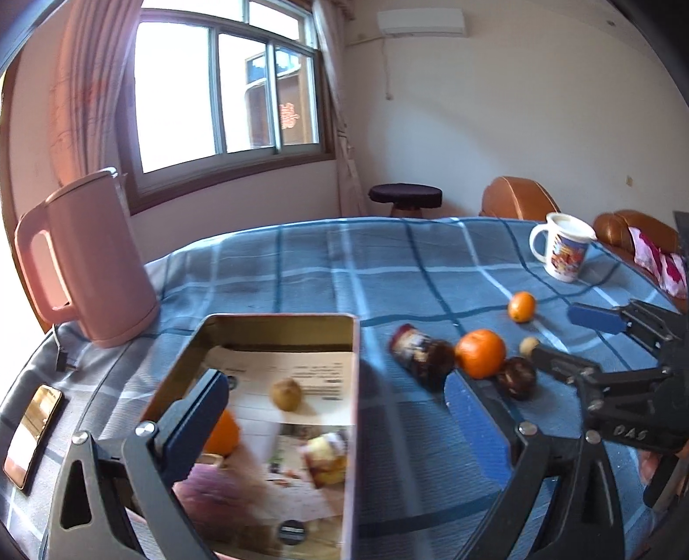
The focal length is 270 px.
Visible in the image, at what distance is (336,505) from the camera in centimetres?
12.2

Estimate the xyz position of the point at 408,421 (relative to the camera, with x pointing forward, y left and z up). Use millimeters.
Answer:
(178, -49, -106)

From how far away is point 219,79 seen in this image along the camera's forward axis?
104.6 cm

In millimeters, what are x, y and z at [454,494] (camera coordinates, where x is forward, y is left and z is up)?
(120, -73, -136)

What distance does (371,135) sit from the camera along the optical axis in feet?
7.534

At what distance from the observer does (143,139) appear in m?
0.819

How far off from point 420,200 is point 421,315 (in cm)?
184.1

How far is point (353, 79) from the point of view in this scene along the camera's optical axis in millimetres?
2062

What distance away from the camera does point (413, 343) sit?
21.7cm

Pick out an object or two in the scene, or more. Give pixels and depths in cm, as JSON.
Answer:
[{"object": "tin", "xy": [273, 323], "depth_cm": 23.9}]

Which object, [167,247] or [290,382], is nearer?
[290,382]

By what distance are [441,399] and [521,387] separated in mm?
71

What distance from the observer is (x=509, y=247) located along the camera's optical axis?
41.6 centimetres

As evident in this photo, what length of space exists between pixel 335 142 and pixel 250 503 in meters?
2.492

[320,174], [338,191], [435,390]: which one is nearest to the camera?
[435,390]

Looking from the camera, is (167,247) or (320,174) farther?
(320,174)

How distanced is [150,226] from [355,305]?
1.042 metres

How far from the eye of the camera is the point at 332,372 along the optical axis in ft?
0.744
